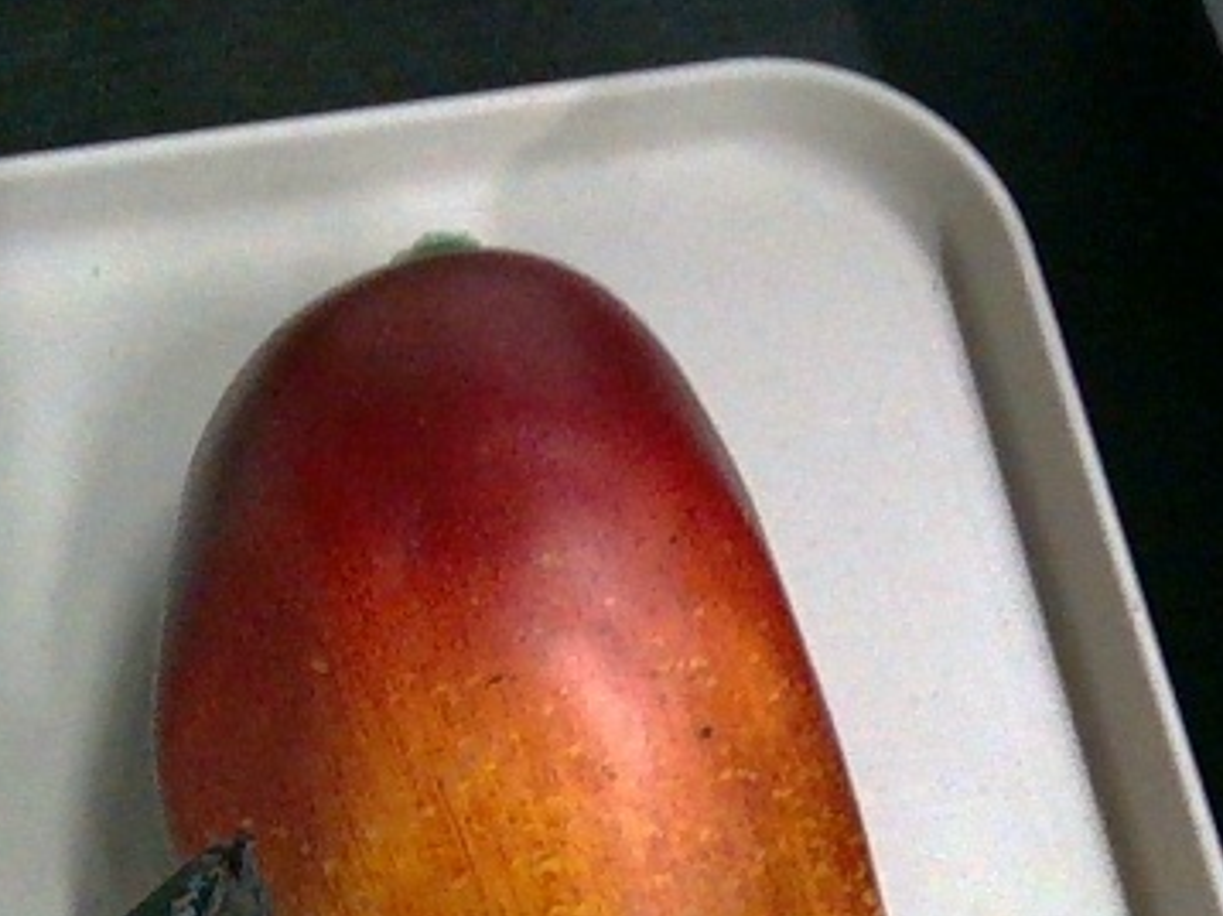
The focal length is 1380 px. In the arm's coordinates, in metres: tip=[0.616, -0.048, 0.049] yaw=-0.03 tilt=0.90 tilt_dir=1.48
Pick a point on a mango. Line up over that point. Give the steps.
Mango: pixel (538, 832)
Spot straight below the gripper: (792, 878)
Error right in the image ≈ -0.020 m
Error up in the image ≈ 0.003 m
Image right, in the arm's axes = (cos(yaw), sin(yaw)) = (cos(-0.03), sin(-0.03)) = (1.000, -0.030)
Image up, in the arm's axes = (-sin(yaw), cos(yaw)) = (0.030, 1.000)
Move = error right × image right + error up × image up = -0.020 × (1.000, -0.030) + 0.003 × (0.030, 1.000) = (-0.020, 0.004) m
Goal = tip + move = (0.616, -0.048) + (-0.020, 0.004) = (0.596, -0.044) m
Length of the move = √((-0.020)² + 0.004²) = 0.02040 m
Lined up before the move (within 0.02 m)? 0.02040 ≥ 0.02, so no
